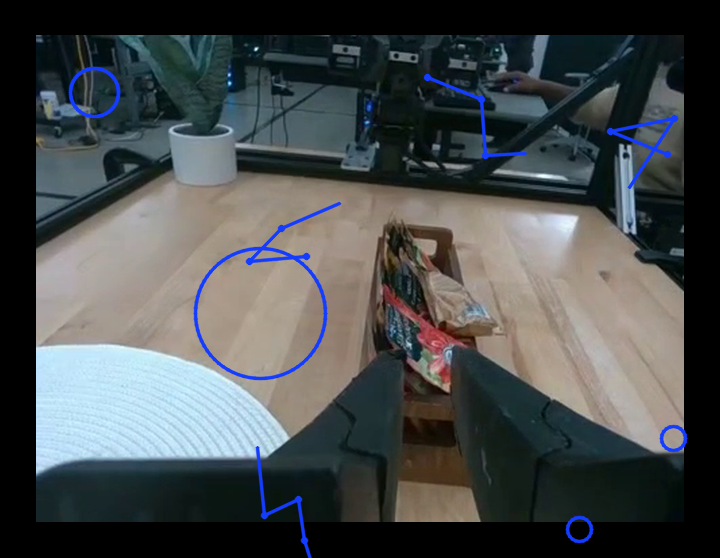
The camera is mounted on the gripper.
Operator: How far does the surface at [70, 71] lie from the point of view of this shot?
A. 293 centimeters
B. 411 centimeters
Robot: B
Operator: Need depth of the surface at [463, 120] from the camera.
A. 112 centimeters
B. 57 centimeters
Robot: A
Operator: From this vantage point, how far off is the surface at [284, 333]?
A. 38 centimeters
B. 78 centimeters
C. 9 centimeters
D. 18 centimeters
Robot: A
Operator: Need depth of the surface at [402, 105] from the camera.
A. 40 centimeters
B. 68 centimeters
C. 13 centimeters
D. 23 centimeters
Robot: B
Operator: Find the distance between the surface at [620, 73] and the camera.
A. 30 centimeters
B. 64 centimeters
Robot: B
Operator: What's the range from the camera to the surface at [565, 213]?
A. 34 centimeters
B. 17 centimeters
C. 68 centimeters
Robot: C
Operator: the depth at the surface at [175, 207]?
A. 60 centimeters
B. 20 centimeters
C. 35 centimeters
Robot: A
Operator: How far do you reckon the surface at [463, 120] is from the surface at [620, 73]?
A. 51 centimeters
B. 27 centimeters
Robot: A
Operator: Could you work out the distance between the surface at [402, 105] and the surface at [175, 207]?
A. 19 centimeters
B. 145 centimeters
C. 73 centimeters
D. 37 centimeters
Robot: D
